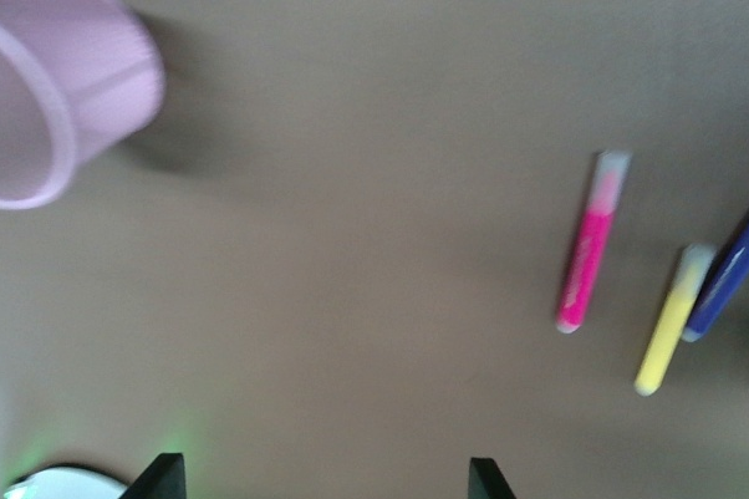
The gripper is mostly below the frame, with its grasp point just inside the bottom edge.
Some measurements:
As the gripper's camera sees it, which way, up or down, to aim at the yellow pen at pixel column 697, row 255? Up
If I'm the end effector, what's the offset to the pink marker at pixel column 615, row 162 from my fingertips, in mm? 161 mm right, 134 mm up, 127 mm forward
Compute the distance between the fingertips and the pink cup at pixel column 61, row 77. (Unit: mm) Approx. 200 mm
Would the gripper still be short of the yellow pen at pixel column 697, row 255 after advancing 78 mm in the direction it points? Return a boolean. True
